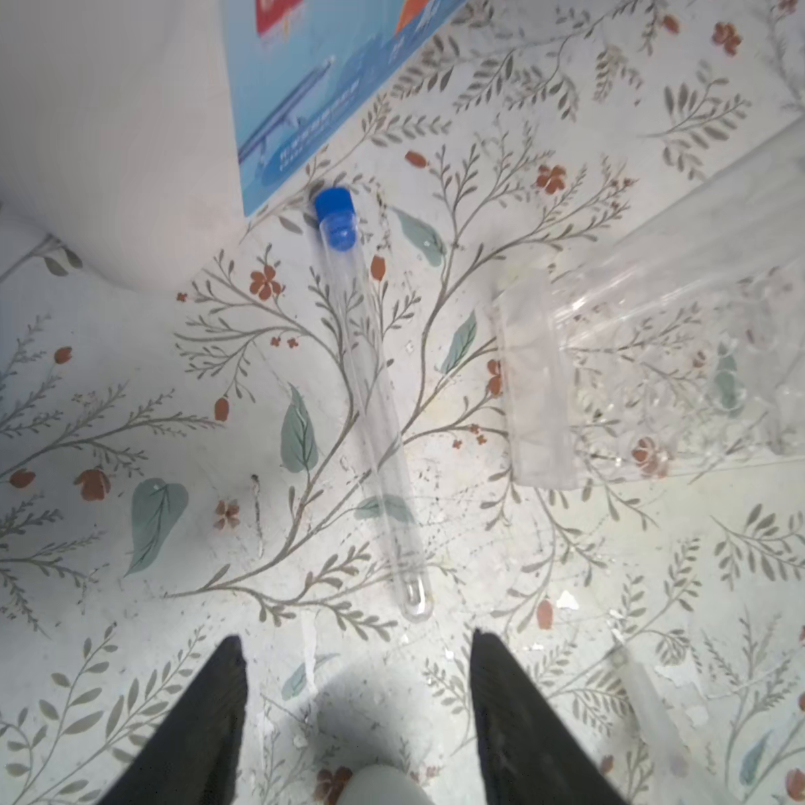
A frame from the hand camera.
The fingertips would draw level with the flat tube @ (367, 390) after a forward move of 4.2 inches.
